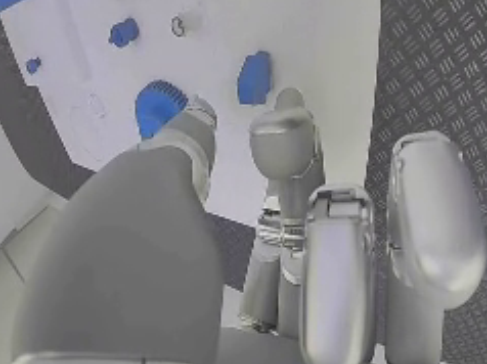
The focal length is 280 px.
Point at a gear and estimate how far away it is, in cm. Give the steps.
Location: (160, 109)
Edge pixels: (137, 124), (174, 86)
Apparent size = √((174 − 137)² + (124 − 86)²) = 53 px
Actual size ≈ 3.6 cm
Depth = focal length × actual size ÷ apparent size = 280 × 3.6 ÷ 53 = 19.0 cm
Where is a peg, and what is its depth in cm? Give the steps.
Location: (258, 78)
Edge pixels: (254, 54), (254, 105)
Apparent size = 105 − 54 = 51 px
Actual size ≈ 2.3 cm
Depth = focal length × actual size ÷ apparent size = 280 × 2.3 ÷ 51 = 12.6 cm
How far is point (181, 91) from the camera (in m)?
0.183
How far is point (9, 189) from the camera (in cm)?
102.6
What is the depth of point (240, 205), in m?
0.218
